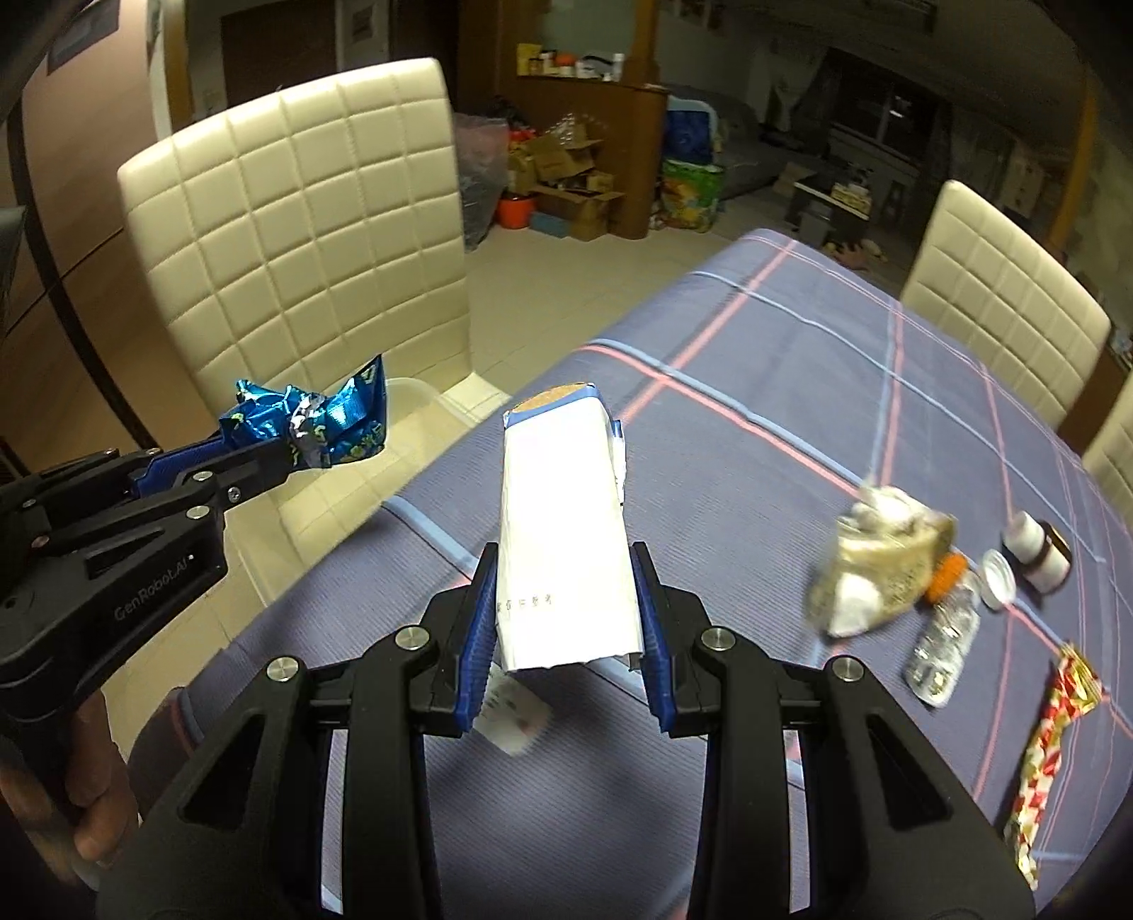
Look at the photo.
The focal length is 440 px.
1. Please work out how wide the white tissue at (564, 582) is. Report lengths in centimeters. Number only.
3.0
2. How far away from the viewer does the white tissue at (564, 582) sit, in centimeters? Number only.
9.5
